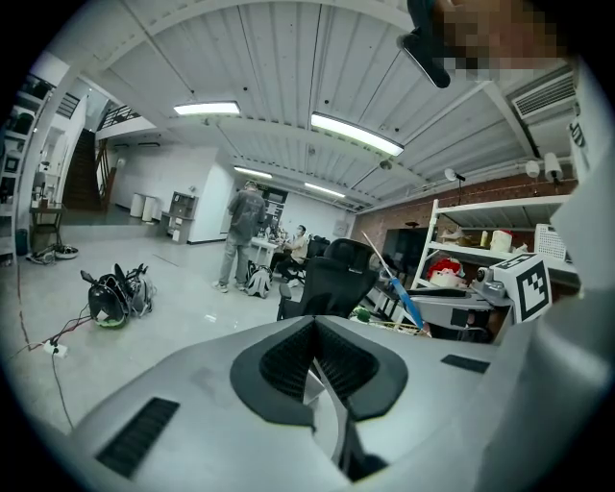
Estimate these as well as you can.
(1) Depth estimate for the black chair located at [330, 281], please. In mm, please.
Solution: I'd estimate 828 millimeters.
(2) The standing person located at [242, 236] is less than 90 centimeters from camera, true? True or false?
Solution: false
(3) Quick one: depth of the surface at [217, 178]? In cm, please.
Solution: 346.6 centimeters or so.
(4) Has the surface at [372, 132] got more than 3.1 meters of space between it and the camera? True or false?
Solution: false
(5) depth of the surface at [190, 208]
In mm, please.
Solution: 3001 millimeters.
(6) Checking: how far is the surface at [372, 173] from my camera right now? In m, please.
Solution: 2.965 meters, roughly.
